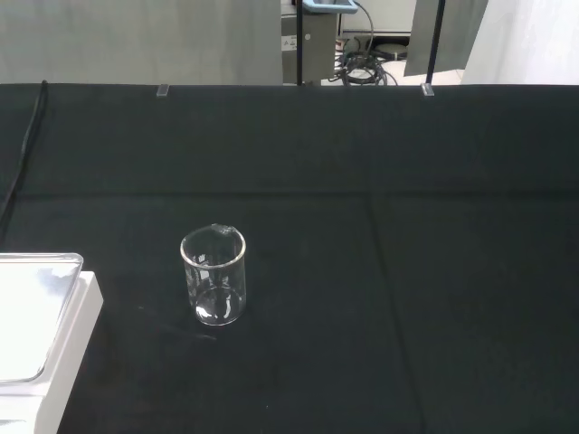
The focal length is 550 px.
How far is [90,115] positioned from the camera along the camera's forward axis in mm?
971

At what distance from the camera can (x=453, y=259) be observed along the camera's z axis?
2.332ft

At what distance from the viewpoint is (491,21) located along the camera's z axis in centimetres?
180.1

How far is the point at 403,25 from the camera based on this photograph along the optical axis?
2.588 meters

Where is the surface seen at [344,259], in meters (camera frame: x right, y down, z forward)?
(0.067, 0.053, 0.709)

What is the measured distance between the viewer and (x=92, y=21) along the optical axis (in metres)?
1.442

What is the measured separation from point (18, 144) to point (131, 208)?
0.266 metres

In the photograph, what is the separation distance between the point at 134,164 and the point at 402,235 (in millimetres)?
425

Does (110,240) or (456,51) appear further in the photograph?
(456,51)

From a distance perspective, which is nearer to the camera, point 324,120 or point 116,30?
point 324,120

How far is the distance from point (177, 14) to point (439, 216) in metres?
0.998

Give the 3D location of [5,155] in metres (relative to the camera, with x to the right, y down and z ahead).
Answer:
(-0.448, -0.097, 0.875)

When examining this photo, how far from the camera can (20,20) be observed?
1.420m

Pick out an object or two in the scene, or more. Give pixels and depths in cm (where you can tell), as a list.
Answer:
- scale [45, 344]: 52.9 cm
- beaker [214, 276]

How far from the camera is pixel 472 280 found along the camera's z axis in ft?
2.244

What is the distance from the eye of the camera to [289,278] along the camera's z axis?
0.682 metres

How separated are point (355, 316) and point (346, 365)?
6.9 cm
